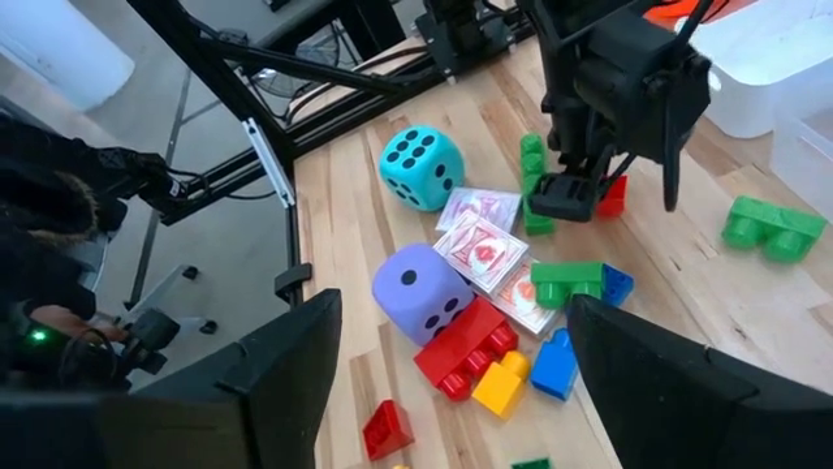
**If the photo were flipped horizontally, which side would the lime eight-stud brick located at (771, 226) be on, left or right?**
left

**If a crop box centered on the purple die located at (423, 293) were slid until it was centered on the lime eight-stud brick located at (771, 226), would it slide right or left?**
right

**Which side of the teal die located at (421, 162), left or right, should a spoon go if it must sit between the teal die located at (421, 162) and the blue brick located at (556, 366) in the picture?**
right

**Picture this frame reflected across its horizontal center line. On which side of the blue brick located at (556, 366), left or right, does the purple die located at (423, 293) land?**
left

